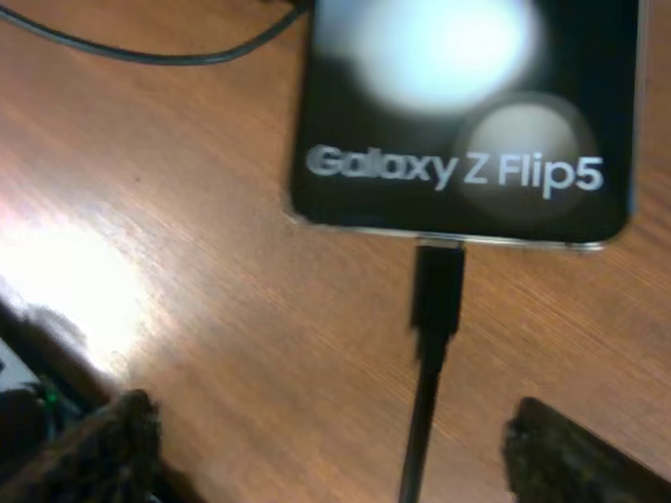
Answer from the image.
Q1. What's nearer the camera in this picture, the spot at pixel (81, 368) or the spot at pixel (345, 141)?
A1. The spot at pixel (345, 141).

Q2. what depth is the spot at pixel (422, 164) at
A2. 9.6cm.

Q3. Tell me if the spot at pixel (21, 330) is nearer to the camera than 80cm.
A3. Yes.

